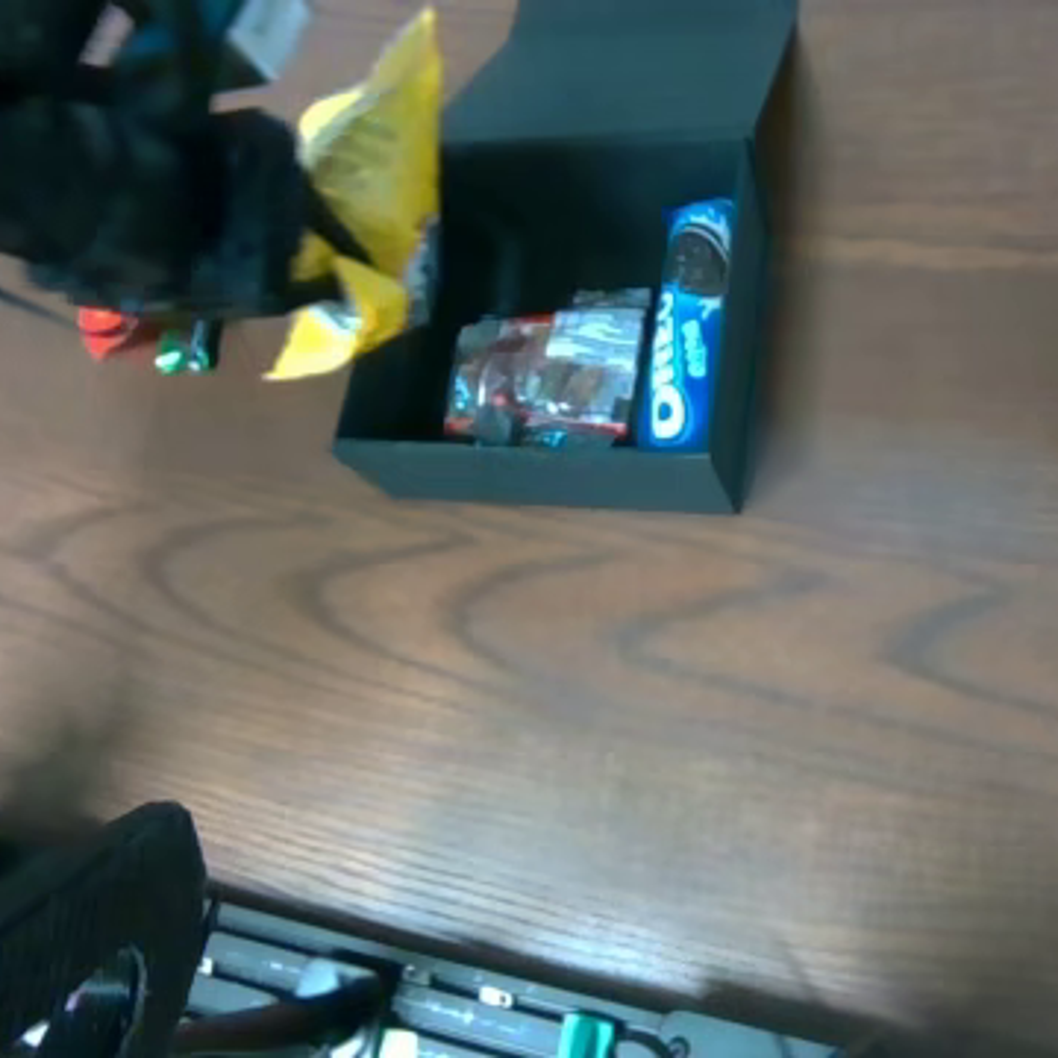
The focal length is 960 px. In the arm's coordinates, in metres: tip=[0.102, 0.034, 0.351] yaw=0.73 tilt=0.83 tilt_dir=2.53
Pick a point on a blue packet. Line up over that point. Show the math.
Blue packet: at (683, 348)
Where the gripper would land: (856, 895)
Offset right in the image ≈ -0.066 m
Offset up in the image ≈ 0.262 m
Image right, in the arm's axes = (cos(yaw), sin(yaw)) = (cos(0.73), sin(0.73)) = (0.745, 0.667)
Image up, in the arm's axes = (-sin(yaw), cos(yaw)) = (-0.667, 0.745)
Move = offset right · image right + offset up · image up = -0.066 · (0.745, 0.667) + 0.262 · (-0.667, 0.745) = (-0.224, 0.151) m
Target = tip + move = (0.102, 0.034) + (-0.224, 0.151) = (-0.122, 0.185) m
Distance to move = √((-0.224)² + 0.151²) = 0.270 m
Lined up before moving (within 0.02 m)? 0.270 ≥ 0.02, so no
